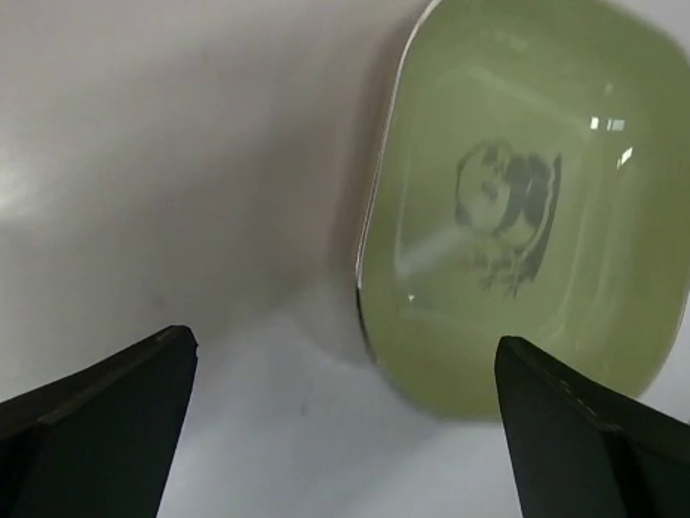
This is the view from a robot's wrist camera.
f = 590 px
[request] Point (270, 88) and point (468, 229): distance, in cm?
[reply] 8.8 cm
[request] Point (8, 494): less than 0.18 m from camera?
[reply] yes
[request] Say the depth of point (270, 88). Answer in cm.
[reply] 18.2 cm
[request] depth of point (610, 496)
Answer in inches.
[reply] 3.1 in
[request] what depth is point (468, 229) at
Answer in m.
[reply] 0.217 m
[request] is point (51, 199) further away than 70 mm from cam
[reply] yes
